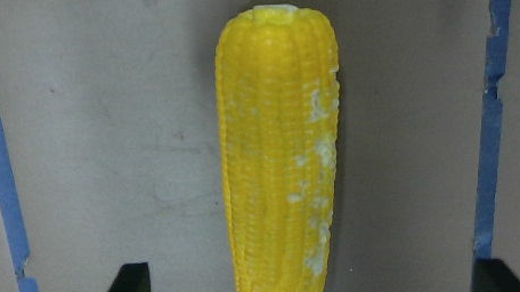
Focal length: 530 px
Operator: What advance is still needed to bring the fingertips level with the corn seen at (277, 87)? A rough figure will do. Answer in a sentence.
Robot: In the pointing direction, the distance still to close between the jaws and the corn is 45 mm.
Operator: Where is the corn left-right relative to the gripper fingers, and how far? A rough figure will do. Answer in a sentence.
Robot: Relative to the jaws, the side-to-side position of the corn is 8 mm left.
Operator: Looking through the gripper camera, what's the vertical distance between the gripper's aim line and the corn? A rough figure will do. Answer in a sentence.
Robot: Viewed through the wrist-mounted camera, the corn is displaced vertically from the gripper's boresight by 52 mm up.
